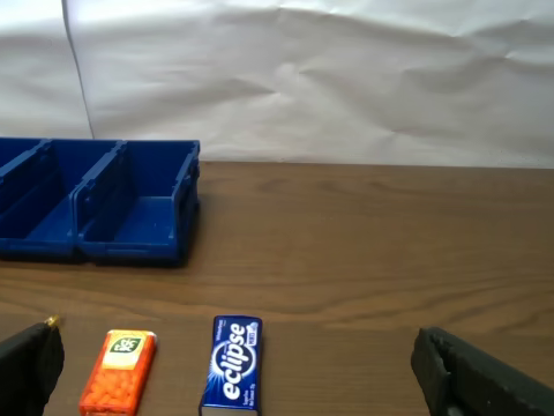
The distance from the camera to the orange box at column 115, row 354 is 0.28 m.
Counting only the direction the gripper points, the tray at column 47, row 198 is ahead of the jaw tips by 0.34 m.
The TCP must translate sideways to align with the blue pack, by 0.01 m left.
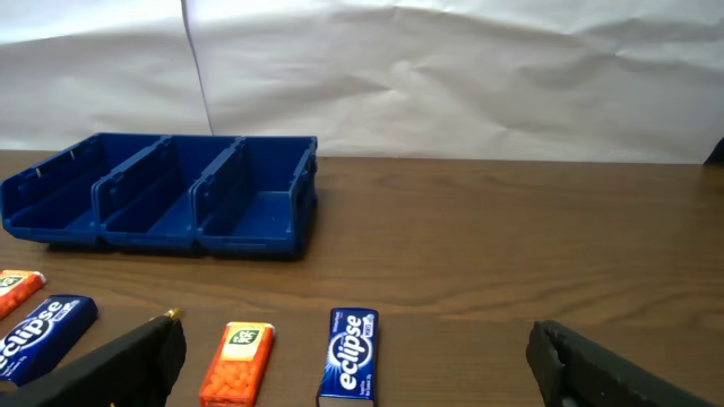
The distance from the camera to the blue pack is 0.25 m.
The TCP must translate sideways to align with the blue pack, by 0.01 m left.
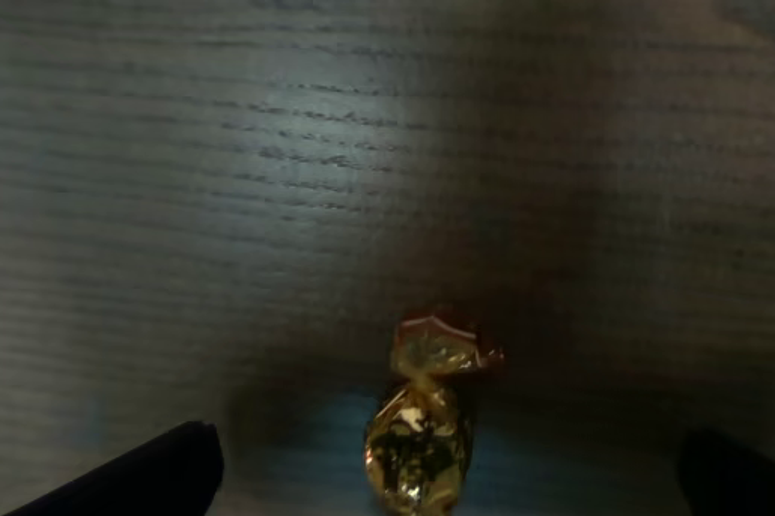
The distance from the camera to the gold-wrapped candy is 0.09 m.
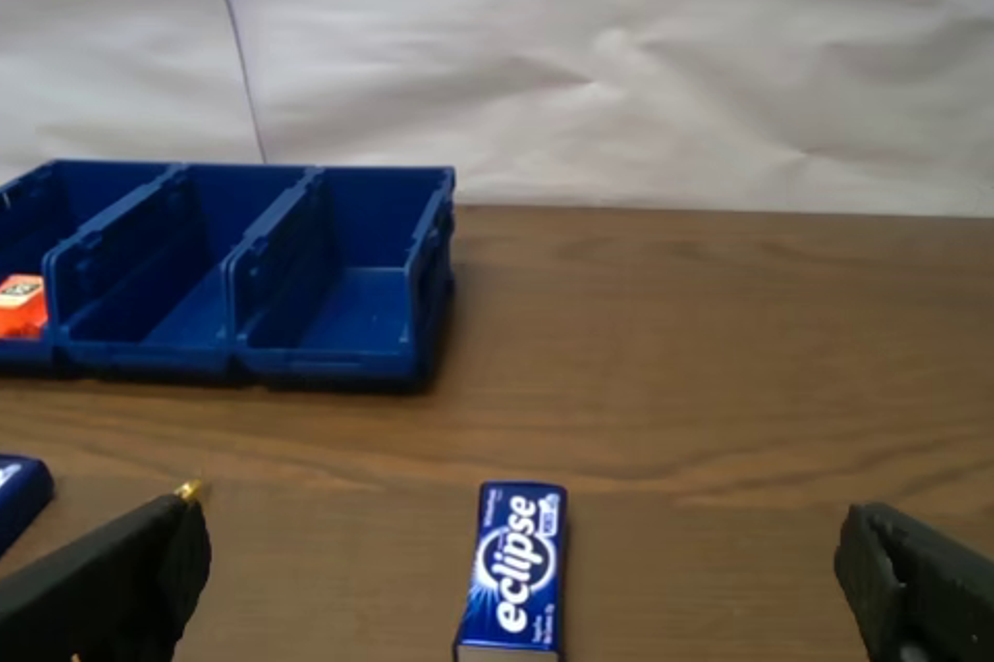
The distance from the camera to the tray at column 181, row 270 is 0.47 m.
